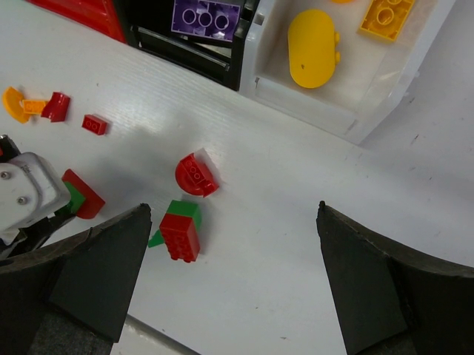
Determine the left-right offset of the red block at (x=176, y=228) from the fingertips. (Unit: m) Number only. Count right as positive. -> -0.065
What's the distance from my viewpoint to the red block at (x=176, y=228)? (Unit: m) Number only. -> 0.304
